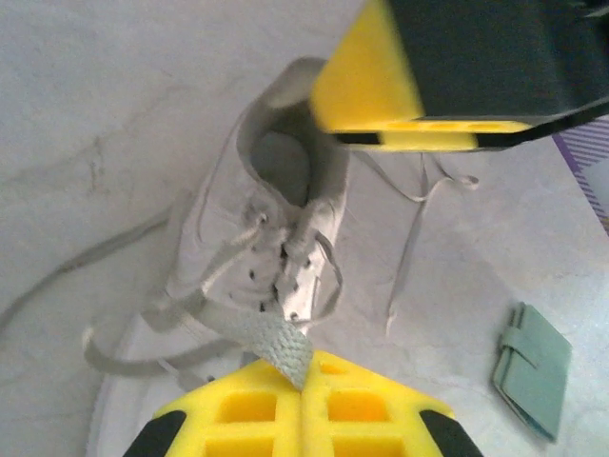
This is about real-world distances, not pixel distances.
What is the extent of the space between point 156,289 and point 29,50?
190 millimetres

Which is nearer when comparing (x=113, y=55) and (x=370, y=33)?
(x=370, y=33)

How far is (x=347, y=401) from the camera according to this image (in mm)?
73

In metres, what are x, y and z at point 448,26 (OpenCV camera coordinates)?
(0.038, -0.051, 0.093)

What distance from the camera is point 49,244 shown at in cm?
21.8

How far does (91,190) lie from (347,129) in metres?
0.193

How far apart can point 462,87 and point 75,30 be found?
0.989 feet

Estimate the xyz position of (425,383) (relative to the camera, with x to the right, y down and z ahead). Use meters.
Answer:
(0.104, 0.125, 0.303)

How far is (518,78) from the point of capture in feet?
0.299

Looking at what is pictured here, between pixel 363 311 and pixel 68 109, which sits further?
pixel 363 311

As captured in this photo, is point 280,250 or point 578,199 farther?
point 578,199

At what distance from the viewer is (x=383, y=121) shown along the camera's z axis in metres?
0.106

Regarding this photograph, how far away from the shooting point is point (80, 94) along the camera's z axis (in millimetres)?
262

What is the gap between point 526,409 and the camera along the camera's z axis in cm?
32.3

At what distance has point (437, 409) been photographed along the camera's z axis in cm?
6.4

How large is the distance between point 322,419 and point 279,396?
0.011m

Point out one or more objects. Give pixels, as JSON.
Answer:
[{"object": "flat white lace", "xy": [274, 338]}]

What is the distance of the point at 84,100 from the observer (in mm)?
261
